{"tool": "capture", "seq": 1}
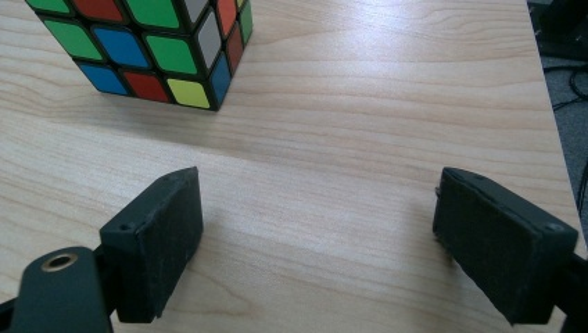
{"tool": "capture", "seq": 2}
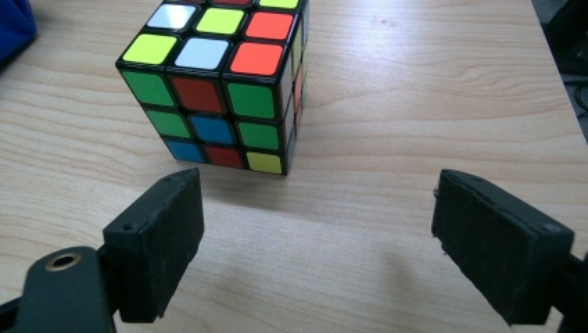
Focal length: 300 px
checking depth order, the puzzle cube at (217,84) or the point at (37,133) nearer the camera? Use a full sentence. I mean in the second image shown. When the puzzle cube at (217,84) and the point at (37,133) are compared by distance to the camera, the closer is the puzzle cube at (217,84).
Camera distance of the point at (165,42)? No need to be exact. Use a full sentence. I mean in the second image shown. The point at (165,42) is at a depth of 0.10 m.
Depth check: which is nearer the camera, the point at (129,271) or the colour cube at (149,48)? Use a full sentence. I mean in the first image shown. Between the point at (129,271) and the colour cube at (149,48), the one closer to the camera is the point at (129,271).
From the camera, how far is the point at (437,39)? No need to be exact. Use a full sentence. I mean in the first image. The camera is separated from the point at (437,39) by 0.15 m.
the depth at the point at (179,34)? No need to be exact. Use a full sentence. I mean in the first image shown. The point at (179,34) is at a depth of 0.09 m.
